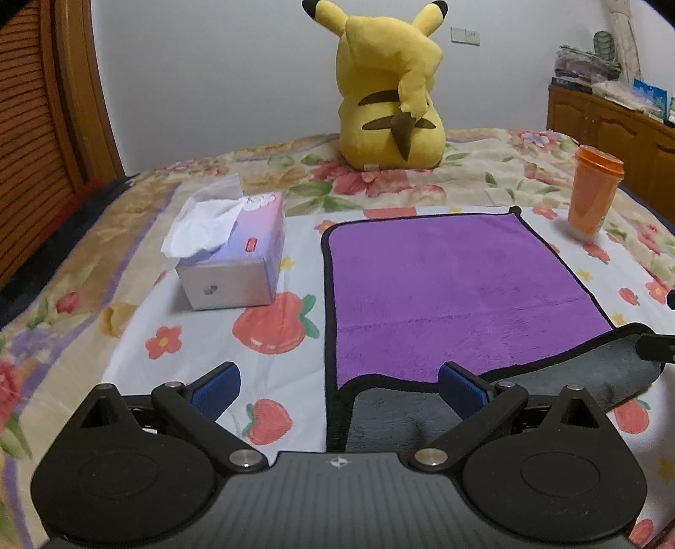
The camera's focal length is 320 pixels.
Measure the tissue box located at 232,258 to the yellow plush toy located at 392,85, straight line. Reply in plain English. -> ~49.6cm
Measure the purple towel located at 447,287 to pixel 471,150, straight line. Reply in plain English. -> ~61.0cm
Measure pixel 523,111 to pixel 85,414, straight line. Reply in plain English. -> ~209.5cm
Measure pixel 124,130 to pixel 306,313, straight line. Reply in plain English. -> ~180.7cm
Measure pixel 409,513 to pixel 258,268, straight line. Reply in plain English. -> ~25.1cm
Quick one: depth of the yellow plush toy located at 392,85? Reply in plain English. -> Looks like 51.8cm.
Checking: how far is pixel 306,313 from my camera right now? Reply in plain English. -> The camera is 28.7cm from pixel 306,313.
